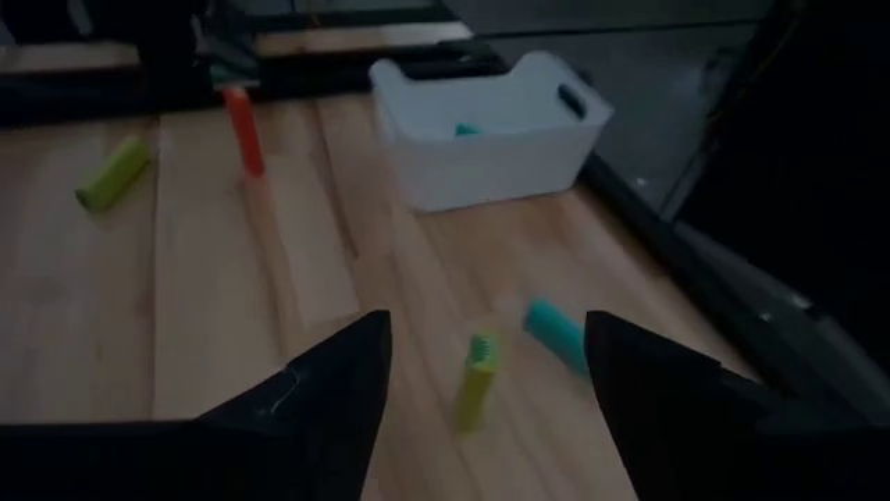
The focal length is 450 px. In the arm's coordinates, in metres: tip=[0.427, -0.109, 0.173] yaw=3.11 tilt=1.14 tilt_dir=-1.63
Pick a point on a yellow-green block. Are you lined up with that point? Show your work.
Yellow-green block: pixel (128, 160)
Going straight down, the gripper lands: below the image
Gap right in the image ≈ -0.278 m
Gap up in the image ≈ 0.263 m
Image right, in the arm's axes = (cos(yaw), sin(yaw)) = (cos(3.11), sin(3.11)) = (-1.000, 0.032)
Image up, in the arm's axes = (-sin(yaw), cos(yaw)) = (-0.032, -1.000)
Move = gap right · image right + gap up · image up = -0.278 · (-1.000, 0.032) + 0.263 · (-0.032, -1.000) = (0.270, -0.272) m
New position = tip + move = (0.427, -0.109) + (0.270, -0.272) = (0.697, -0.381) m
Length of the move = √(0.270² + (-0.272)²) = 0.383 m
Lined up (within 0.02 m)? 0.383 ≥ 0.02, so no
